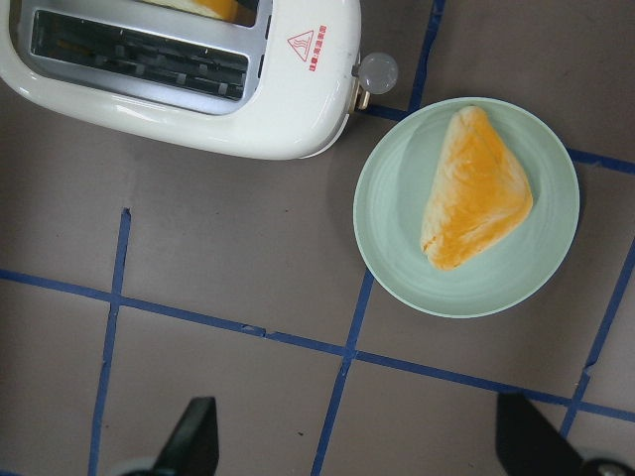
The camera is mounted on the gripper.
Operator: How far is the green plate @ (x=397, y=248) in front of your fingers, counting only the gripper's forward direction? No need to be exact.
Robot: 28 cm
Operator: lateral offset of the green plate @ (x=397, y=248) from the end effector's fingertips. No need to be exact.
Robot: right: 6 cm
